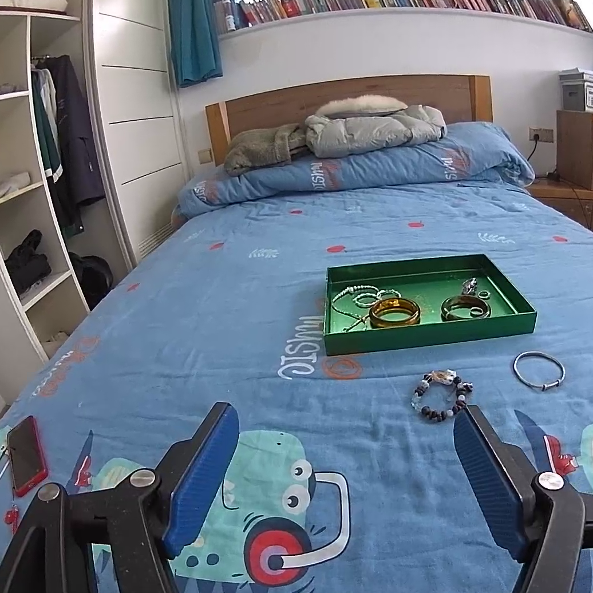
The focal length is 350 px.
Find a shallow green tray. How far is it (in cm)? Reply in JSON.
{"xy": [430, 334], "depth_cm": 45.2}
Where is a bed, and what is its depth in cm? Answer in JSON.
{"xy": [281, 290], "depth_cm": 65.6}
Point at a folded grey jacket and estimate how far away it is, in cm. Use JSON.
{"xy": [373, 131], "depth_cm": 129.1}
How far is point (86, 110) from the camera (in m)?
1.005
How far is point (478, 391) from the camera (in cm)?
37.7
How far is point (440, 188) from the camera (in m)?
1.289
